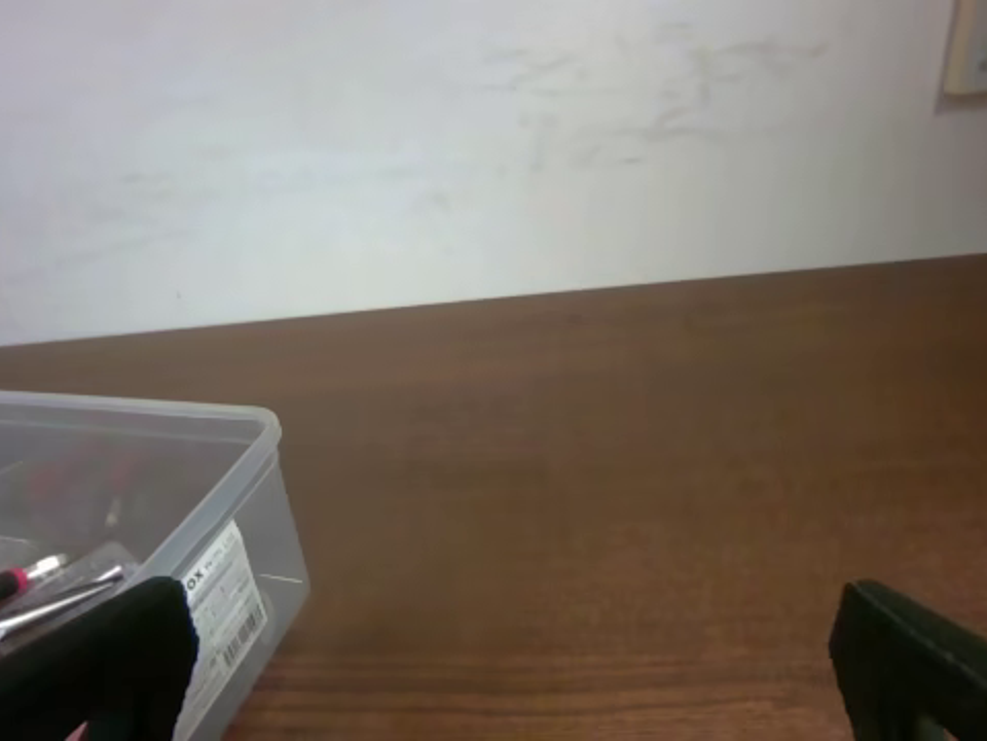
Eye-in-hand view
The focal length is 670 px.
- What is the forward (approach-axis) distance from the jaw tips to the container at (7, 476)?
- About 228 mm, forward only.
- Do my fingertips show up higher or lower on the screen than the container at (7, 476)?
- In the photo, the fingertips appear lower than the container at (7, 476).
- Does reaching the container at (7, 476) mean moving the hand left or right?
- Looks like left.
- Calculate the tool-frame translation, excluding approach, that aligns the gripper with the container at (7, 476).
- Shift 274 mm left and 131 mm down.
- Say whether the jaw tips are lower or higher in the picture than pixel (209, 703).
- The jaw tips are higher in the picture.
